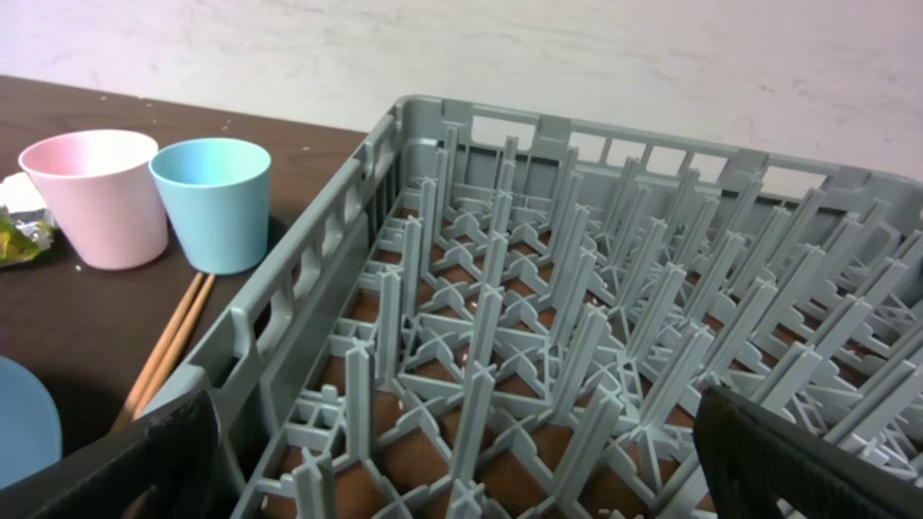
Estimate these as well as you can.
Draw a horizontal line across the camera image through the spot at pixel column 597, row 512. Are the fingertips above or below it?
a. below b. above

b. above

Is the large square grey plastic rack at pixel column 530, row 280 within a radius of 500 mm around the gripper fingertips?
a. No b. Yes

b. Yes

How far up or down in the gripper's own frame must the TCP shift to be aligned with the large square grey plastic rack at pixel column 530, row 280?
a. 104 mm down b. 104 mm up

a. 104 mm down

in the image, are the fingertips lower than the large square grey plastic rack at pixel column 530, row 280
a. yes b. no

a. yes

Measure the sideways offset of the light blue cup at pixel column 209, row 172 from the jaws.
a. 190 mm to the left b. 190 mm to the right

a. 190 mm to the left

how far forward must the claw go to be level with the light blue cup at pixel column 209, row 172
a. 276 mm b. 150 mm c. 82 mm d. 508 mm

a. 276 mm

